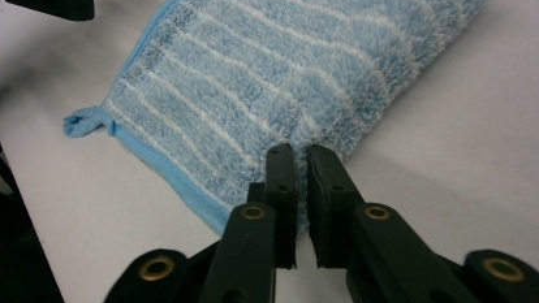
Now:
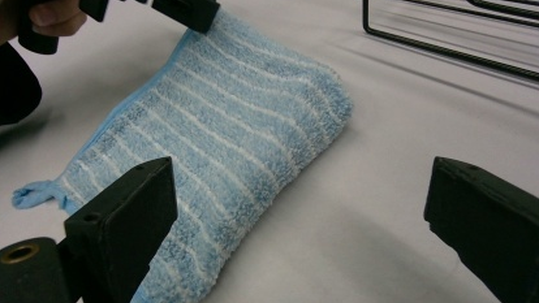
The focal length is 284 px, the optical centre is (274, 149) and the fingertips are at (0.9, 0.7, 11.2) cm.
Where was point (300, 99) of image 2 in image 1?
out of view
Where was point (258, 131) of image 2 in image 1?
[359, 16]
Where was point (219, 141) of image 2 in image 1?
[299, 38]
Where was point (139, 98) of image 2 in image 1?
out of view
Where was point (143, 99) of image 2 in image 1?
out of view
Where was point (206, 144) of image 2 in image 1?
[281, 44]
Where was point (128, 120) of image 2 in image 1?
[174, 26]
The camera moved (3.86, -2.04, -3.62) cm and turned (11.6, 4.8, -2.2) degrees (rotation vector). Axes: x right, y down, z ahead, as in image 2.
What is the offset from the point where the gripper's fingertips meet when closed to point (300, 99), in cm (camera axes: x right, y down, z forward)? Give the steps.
In image 1: out of view, so can't triangulate
Depth by eye ≈ 16.6 cm
Right of the camera = (x - centre x) · depth / focal length = (300 - 274) · 16.6 / 284 = 1.5 cm
Down from the camera = (y - centre y) · depth / focal length = (99 - 149) · 16.6 / 284 = -2.9 cm
From the fingertips = (right, down, depth) - fingertips = (1.5, -2.9, 16.6) - (0.9, 0.7, 11.2) = (0.6, -3.6, 5.4) cm
Is that point where the fingertips would close? no
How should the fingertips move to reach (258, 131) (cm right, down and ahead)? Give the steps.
In image 1: (359, 16)
Lens distortion: small
With the camera's turn undone = (359, 16) rotated by (-11.6, -4.8, 2.2) degrees = (332, 85)
Shift in x = 332 - 258 = 74 px
Pixels from centre = 332 - 274 = 58 px
Depth = (focal length · move right - pixels from centre · move ahead) / shift = (284 · 3.86 - 58 · (-3.62)) / 74 = (1096.24 - (-209.96)) / 74 = 1306.2 / 74 = 17.7 cm
Right of the camera = (x - centre x) · depth / focal length = (258 - 274) · 17.7 / 284 = -1.0 cm
Down from the camera = (y - centre y) · depth / focal length = (131 - 149) · 17.7 / 284 = -1.1 cm
From the fingertips = (right, down, depth) - fingertips = (-1.0, -1.1, 17.7) - (0.9, 0.7, 11.2) = (-1.9, -1.8, 6.5) cm
Is that point where the fingertips would close? no
